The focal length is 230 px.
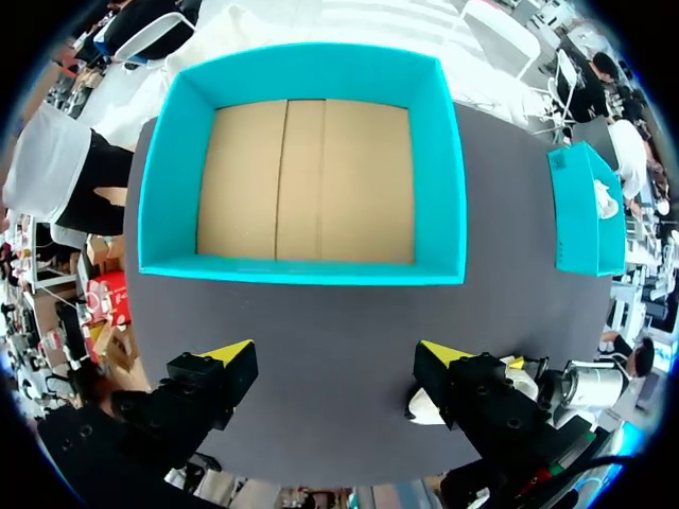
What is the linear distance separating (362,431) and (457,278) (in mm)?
382

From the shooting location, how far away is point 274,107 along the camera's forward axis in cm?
31.1

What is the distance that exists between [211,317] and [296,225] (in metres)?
0.222

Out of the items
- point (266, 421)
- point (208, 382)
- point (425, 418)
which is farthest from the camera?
point (266, 421)

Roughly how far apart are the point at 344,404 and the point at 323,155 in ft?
1.435

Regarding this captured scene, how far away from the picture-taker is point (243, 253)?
32.9 cm

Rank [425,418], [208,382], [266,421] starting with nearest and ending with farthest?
[208,382]
[425,418]
[266,421]

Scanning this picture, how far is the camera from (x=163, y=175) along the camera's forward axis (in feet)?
0.722

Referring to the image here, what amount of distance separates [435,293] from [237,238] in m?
0.334

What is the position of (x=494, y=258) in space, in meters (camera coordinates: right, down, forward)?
(0.295, -0.003, 0.346)

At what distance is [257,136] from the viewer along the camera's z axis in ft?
1.034

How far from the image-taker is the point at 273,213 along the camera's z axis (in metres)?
0.325

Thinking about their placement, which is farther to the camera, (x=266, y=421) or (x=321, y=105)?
(x=266, y=421)

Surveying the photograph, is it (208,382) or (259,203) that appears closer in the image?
(208,382)

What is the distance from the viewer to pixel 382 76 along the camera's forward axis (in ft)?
0.798

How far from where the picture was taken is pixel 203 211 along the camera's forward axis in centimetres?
32.3

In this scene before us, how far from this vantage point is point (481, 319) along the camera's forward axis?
0.354 meters

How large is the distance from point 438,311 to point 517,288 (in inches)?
7.92

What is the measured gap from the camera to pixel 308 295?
342 millimetres

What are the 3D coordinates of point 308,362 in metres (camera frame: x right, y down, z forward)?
(-0.050, 0.173, 0.350)

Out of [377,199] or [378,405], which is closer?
[377,199]

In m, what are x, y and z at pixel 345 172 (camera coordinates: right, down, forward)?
(0.012, -0.133, 0.324)

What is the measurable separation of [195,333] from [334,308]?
10.54 inches
